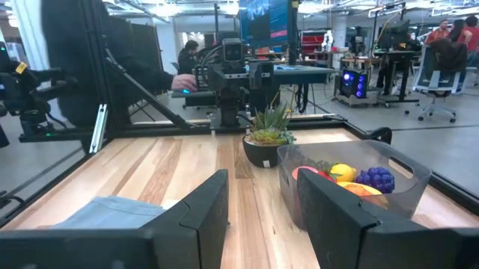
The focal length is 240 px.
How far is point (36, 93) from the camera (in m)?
0.71
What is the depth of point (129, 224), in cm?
35.6
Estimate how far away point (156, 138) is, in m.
0.74
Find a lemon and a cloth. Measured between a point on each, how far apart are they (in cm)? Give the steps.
Lemon: at (341, 169), depth ~ 42.6 cm
Cloth: at (112, 212), depth ~ 38.2 cm
Gap across the image ~ 38.5 cm
Depth gap = 42.6 - 38.2 = 4.4 cm
Straight-line distance = sqrt(gap across the image**2 + depth gap**2) = sqrt(38.5**2 + 4.4**2) = 38.8 cm
